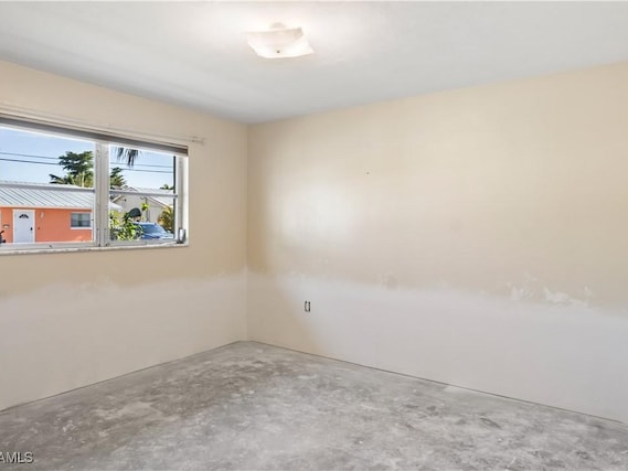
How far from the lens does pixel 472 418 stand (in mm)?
3049

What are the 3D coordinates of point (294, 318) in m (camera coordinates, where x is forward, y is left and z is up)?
(4.72, 0.21, -0.89)

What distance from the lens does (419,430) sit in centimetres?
286

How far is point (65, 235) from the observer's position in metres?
3.53

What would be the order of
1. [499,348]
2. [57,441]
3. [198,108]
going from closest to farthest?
[57,441]
[499,348]
[198,108]

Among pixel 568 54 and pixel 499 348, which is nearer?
pixel 568 54

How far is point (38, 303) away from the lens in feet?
10.8

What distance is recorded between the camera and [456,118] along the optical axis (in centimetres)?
366

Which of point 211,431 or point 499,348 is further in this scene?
point 499,348

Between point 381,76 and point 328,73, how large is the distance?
0.41m

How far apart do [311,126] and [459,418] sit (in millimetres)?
3016

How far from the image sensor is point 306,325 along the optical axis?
462cm

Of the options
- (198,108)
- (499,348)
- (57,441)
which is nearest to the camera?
(57,441)

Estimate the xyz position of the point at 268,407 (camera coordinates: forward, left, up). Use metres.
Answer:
(3.19, 0.33, -1.26)

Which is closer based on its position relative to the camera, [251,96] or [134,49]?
[134,49]

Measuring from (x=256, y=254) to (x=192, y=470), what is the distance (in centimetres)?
285

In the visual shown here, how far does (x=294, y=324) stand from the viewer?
472 cm

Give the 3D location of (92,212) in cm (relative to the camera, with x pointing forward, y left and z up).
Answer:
(370, 189, 20)

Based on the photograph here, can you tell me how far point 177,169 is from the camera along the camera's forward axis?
14.5ft

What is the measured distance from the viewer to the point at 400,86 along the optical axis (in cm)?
359

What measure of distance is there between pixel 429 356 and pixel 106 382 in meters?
2.77

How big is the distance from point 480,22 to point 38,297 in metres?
3.54

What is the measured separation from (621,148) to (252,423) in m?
3.13
